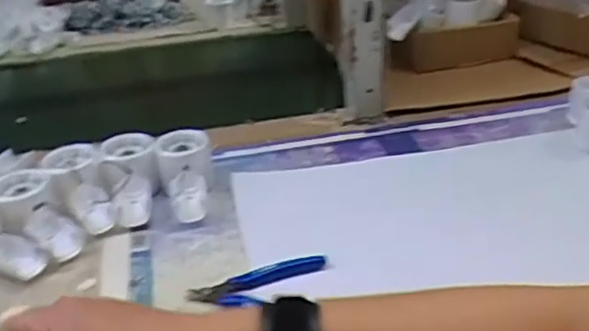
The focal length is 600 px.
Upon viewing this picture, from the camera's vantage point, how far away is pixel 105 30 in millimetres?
1242

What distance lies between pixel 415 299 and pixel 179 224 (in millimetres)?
320

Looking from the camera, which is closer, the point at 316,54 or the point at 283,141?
the point at 283,141

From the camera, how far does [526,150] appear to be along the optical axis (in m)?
0.720

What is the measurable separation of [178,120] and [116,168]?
1.565 feet

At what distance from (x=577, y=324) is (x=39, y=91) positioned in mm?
968

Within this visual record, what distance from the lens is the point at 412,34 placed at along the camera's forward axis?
922 millimetres

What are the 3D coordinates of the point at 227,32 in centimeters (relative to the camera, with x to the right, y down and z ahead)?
(-13.5, -26.8, 122.0)

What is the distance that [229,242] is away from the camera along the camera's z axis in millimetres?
596

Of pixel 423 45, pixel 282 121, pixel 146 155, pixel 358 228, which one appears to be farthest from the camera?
pixel 423 45

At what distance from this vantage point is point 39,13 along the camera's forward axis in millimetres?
1281

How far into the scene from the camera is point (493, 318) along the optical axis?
337 mm

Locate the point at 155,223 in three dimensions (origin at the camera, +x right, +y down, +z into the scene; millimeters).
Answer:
(-144, 60, 626)

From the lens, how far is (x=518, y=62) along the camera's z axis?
1001mm

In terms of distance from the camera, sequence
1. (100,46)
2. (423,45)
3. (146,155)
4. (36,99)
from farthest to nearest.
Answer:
(100,46) > (36,99) > (423,45) > (146,155)

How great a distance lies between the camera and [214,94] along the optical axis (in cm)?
102.4

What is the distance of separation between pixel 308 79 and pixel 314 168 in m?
0.336

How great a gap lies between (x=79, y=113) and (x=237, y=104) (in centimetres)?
28.3

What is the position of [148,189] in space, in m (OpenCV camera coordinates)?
(-0.156, 0.026, 0.648)

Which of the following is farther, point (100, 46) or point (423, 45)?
point (100, 46)

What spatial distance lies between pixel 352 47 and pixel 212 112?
0.388 meters

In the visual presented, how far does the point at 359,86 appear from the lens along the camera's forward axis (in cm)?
80.7

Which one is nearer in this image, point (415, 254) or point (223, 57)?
point (415, 254)
